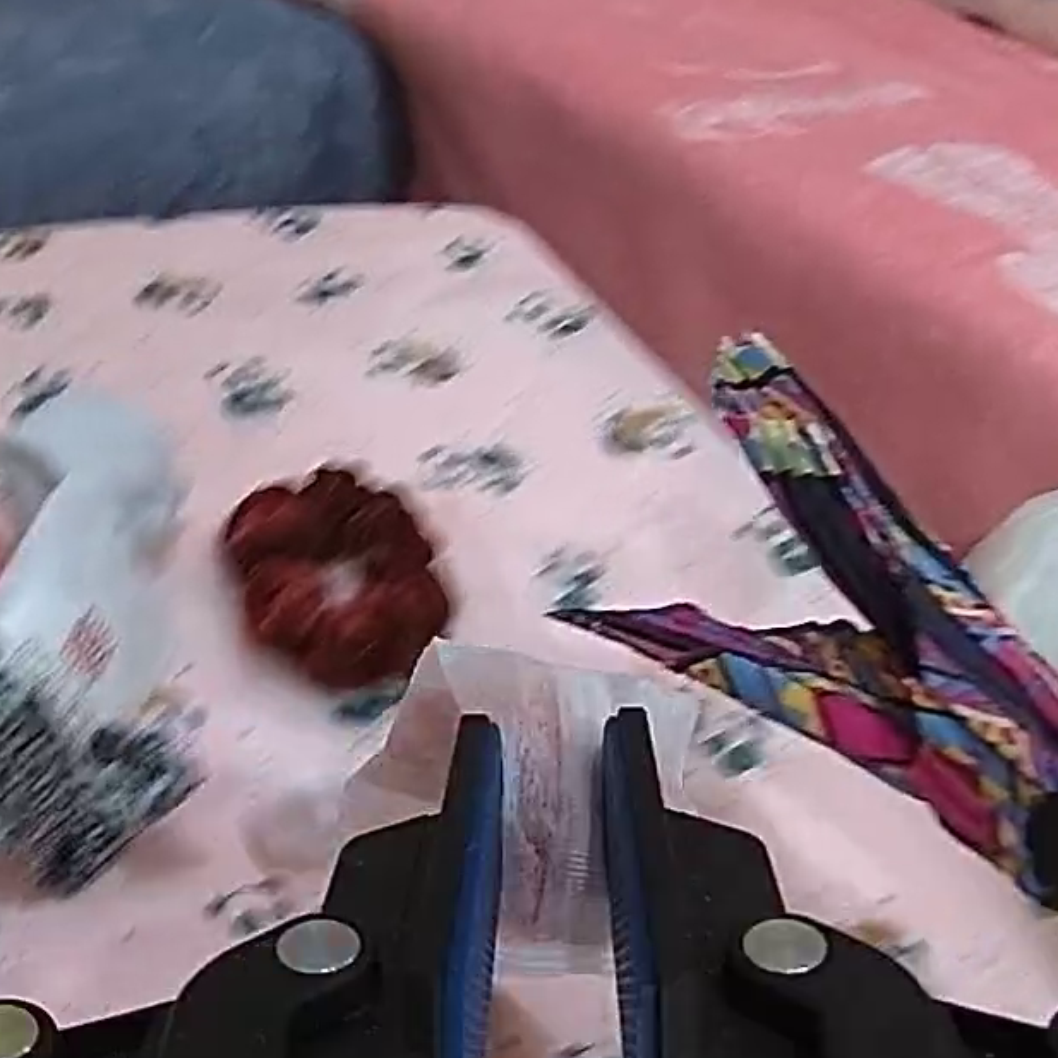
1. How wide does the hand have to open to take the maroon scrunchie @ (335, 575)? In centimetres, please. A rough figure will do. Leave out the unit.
6
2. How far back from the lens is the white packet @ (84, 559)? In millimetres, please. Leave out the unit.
270
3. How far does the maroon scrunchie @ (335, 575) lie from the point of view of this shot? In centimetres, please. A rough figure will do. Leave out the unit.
32
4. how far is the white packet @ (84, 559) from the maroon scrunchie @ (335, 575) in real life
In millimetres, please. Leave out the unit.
79
